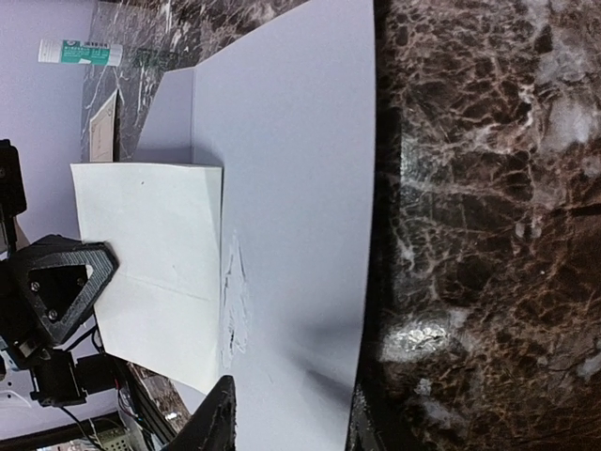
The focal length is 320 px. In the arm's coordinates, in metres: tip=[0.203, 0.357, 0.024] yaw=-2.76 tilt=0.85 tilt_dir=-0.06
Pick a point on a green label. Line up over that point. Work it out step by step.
Green label: at (76, 52)
Where the gripper would land: (316, 376)
Error right in the image ≈ -0.264 m
Error up in the image ≈ 0.205 m
Image right, in the arm's axes = (cos(yaw), sin(yaw)) = (cos(-2.76), sin(-2.76)) = (-0.928, -0.372)
Image up, in the arm's axes = (-sin(yaw), cos(yaw)) = (0.372, -0.928)
Move = error right · image right + error up · image up = -0.264 · (-0.928, -0.372) + 0.205 · (0.372, -0.928) = (0.321, -0.092) m
Target = tip + move = (0.203, 0.357) + (0.321, -0.092) = (0.524, 0.265) m
Distance to move = √(0.321² + (-0.092)²) = 0.334 m
Lined up before moving (within 0.02 m)? 0.334 ≥ 0.02, so no
